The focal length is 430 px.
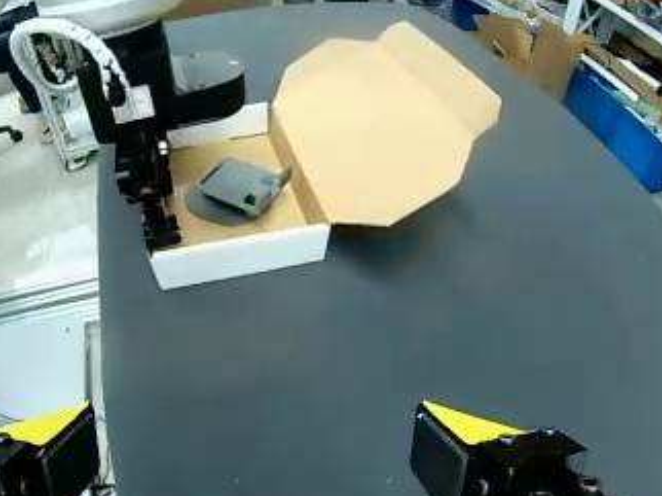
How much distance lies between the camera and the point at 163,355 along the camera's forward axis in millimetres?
295

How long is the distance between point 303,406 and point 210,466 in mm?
75

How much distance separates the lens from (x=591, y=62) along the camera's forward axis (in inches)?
82.22

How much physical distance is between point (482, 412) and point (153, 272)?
28.6 centimetres

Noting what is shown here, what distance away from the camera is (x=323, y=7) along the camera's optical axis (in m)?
0.836

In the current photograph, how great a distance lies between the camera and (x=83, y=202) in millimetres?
1418

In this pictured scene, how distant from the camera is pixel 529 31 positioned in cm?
218.1

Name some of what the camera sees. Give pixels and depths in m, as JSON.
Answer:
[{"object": "box", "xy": [233, 219], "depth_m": 0.389}]

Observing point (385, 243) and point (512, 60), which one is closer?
point (385, 243)

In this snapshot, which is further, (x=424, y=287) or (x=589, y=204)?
(x=589, y=204)

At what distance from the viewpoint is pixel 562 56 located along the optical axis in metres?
2.050

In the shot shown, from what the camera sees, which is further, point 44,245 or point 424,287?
point 44,245

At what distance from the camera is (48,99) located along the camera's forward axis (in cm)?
127.6

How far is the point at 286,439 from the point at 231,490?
0.166 ft

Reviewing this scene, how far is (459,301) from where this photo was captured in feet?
1.165

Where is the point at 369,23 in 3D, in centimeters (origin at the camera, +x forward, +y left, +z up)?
(77.7, -8.9, 44.1)

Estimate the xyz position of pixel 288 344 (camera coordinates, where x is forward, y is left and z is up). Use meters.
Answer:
(0.314, 0.030, -0.071)

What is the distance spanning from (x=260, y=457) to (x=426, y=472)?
7.25 inches
